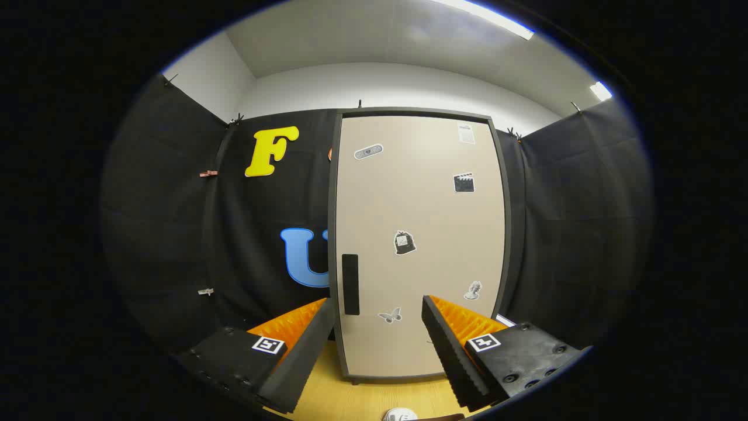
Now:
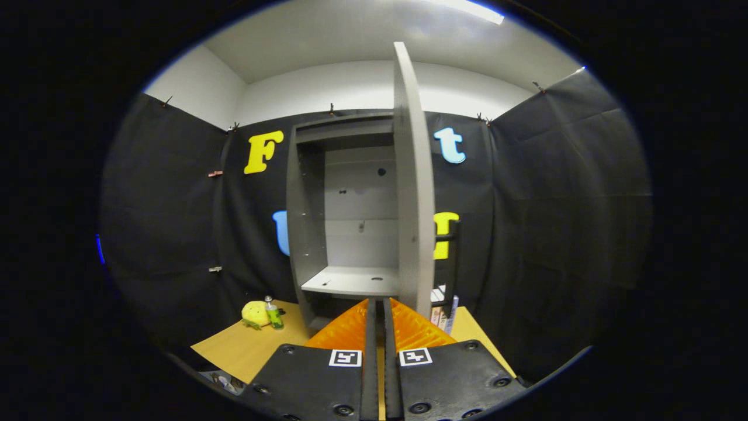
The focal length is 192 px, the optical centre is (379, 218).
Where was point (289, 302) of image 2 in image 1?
hidden
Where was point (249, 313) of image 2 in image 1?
hidden
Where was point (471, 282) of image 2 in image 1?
hidden
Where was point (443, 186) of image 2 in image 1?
hidden
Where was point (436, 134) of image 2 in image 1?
hidden
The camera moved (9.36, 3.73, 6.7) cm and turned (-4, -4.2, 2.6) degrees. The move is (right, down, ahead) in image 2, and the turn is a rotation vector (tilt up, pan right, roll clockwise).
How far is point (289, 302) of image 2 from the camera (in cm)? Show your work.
In image 1: hidden, so can't triangulate
Estimated depth: about 62.7 cm
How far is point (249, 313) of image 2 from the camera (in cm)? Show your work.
In image 1: hidden, so can't triangulate
Estimated depth: about 40.6 cm
